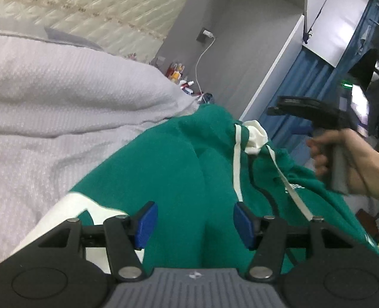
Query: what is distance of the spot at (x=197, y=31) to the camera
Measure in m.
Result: 1.151
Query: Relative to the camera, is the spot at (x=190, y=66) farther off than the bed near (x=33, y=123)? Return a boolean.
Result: True
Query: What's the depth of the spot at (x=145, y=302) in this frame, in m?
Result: 0.049
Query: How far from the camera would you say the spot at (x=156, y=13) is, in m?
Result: 0.758
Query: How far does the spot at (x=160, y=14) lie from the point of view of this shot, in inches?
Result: 30.7
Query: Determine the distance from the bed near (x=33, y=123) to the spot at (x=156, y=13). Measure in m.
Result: 0.746
